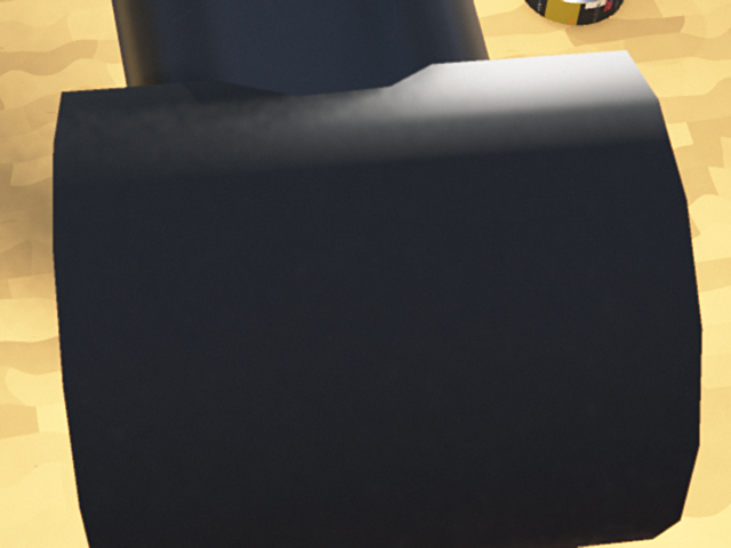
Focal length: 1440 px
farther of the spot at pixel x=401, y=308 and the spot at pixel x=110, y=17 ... spot at pixel x=110, y=17
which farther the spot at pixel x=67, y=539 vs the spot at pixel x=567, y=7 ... spot at pixel x=567, y=7
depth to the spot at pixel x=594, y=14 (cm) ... 110.6
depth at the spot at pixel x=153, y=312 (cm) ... 20.3
